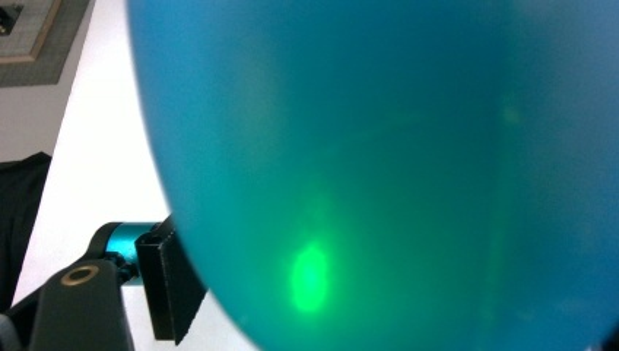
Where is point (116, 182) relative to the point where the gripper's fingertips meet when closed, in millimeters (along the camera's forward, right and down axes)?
(85, -129, -5)

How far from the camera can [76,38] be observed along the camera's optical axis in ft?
4.51

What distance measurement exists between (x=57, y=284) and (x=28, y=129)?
1466 millimetres

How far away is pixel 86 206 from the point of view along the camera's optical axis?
0.19m

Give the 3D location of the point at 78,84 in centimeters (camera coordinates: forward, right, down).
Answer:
(23.4, -17.1, -6.8)

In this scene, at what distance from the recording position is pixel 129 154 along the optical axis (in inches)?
8.12

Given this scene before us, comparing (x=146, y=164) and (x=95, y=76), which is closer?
(x=146, y=164)

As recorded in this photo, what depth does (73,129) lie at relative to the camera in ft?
0.71

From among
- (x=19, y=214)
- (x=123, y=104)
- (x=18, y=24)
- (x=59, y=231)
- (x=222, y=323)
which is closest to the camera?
(x=222, y=323)

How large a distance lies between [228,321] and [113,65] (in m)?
0.21

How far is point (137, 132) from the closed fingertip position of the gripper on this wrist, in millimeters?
165

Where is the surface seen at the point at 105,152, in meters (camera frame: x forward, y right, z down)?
(0.207, -0.133, -0.015)

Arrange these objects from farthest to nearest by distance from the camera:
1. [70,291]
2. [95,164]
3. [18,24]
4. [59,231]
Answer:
[18,24] > [95,164] > [59,231] > [70,291]

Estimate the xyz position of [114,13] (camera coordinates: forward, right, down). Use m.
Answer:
(0.271, -0.167, -0.140)

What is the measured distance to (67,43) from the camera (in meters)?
1.36

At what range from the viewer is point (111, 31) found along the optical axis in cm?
26.0

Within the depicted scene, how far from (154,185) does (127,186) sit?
0.02 metres

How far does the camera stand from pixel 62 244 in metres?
0.18

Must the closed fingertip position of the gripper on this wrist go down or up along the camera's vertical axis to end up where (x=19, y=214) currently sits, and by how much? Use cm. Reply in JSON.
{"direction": "down", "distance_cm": 2.8}

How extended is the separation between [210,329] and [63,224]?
0.359 feet

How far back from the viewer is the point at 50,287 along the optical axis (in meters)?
0.06

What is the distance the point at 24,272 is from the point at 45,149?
3.932ft

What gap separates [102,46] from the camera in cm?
25.2

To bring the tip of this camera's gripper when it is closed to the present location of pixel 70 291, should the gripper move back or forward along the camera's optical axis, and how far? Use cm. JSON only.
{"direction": "back", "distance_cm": 5.8}

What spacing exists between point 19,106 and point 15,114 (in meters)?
0.04

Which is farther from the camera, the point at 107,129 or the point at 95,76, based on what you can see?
the point at 95,76
